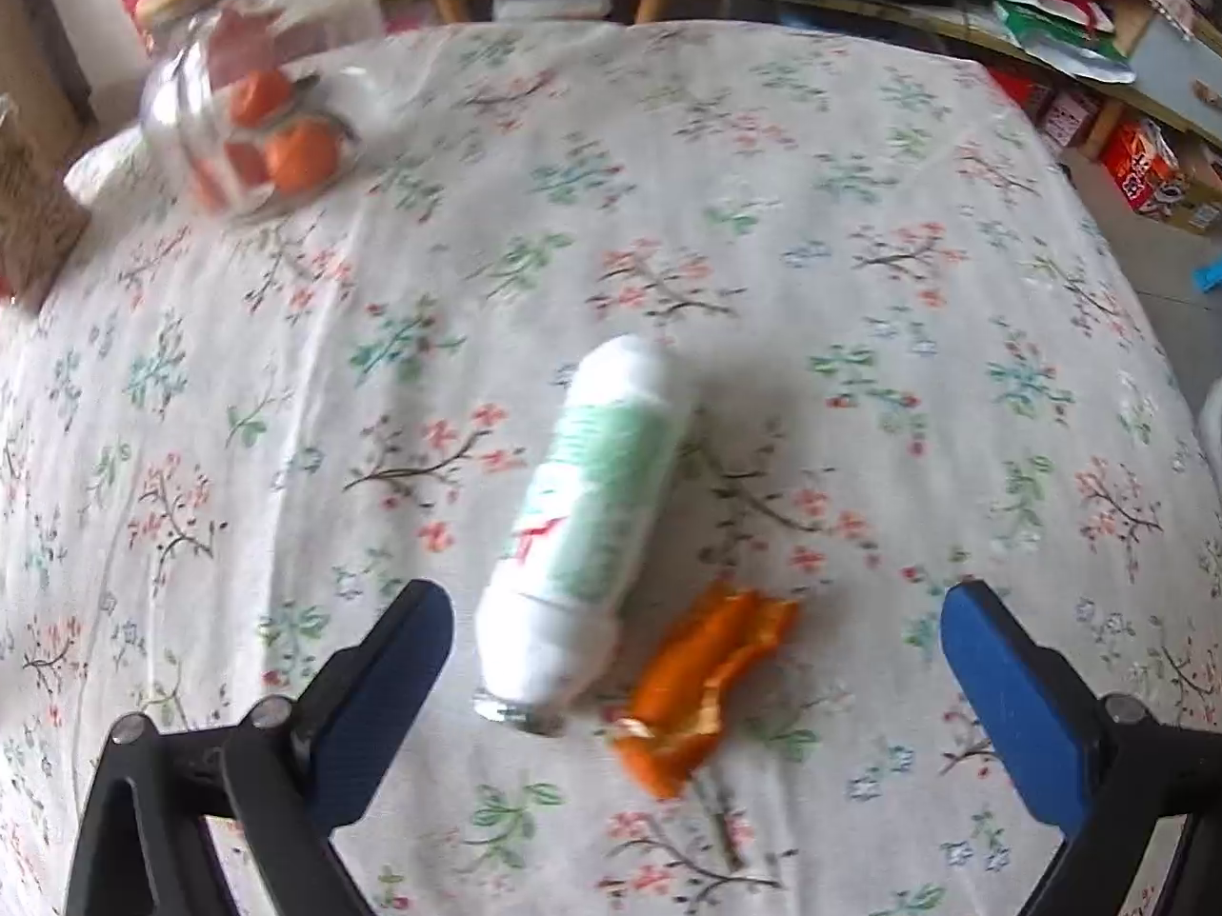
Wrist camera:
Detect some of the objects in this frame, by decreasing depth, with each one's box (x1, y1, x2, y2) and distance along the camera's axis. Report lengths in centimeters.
1. orange candy wrapper: [612, 581, 799, 799]; 14.3 cm
2. white green bottle: [474, 335, 693, 734]; 13.2 cm

